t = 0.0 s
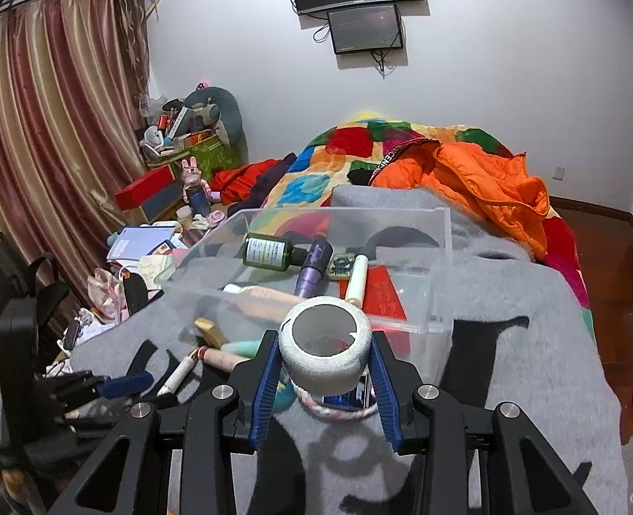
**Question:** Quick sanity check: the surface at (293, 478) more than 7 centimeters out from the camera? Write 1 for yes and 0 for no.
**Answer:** 1

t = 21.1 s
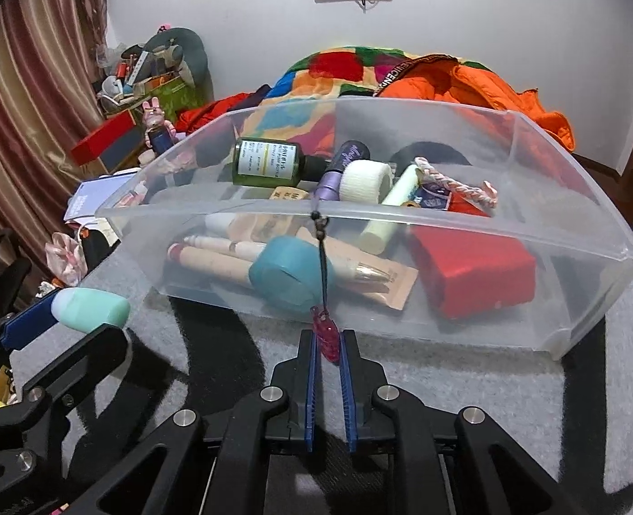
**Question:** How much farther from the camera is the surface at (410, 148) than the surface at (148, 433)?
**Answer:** ~10.6 centimeters

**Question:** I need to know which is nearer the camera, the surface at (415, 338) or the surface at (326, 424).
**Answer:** The surface at (326, 424)

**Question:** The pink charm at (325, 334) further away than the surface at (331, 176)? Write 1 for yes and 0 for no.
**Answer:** 0

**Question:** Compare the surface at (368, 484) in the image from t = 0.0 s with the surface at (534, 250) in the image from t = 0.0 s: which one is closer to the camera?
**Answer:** The surface at (368, 484) in the image from t = 0.0 s

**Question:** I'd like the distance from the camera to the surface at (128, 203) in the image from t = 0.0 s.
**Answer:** ~104.7 centimeters

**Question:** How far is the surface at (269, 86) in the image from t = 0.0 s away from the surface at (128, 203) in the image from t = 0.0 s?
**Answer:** ~118.0 centimeters

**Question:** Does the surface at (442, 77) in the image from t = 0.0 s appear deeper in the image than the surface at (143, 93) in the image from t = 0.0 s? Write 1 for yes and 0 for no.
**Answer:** 0

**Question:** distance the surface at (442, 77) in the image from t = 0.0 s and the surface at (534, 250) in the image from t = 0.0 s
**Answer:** ~140.3 centimeters

